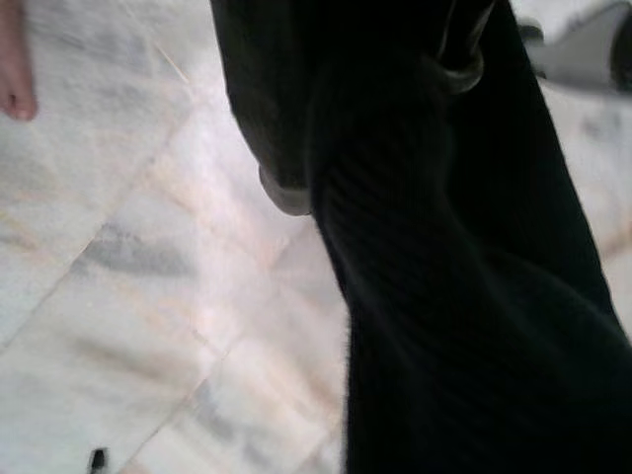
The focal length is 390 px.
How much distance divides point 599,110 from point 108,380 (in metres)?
0.978

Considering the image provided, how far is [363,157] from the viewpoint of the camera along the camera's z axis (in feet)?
0.240

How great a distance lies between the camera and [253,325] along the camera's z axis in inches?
27.64

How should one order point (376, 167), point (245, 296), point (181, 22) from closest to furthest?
1. point (376, 167)
2. point (181, 22)
3. point (245, 296)

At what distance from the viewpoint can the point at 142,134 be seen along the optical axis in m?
0.626

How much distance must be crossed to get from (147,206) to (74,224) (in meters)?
0.123

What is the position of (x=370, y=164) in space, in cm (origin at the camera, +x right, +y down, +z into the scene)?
(1.0, -1.5, 7.3)

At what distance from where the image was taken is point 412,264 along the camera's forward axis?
66 millimetres

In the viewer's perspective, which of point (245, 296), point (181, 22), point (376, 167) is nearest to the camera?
point (376, 167)

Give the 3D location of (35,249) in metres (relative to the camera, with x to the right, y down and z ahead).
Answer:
(-0.461, 0.009, 0.644)

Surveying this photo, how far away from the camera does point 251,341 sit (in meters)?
0.708

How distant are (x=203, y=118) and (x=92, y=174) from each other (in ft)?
0.656

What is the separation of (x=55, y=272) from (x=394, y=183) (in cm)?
73.7

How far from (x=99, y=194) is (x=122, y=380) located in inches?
13.19

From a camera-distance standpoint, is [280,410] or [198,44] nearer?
[198,44]

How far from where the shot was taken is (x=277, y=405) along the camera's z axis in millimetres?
740

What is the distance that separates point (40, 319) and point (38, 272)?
85 mm

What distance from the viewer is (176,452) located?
0.745 meters

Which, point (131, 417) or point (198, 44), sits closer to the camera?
point (198, 44)

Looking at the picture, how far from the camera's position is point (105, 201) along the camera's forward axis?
636mm

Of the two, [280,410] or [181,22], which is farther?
[280,410]

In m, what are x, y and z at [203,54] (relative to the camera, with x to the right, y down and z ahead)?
(-0.170, -0.288, 0.598)

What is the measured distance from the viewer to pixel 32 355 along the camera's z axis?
0.683 m
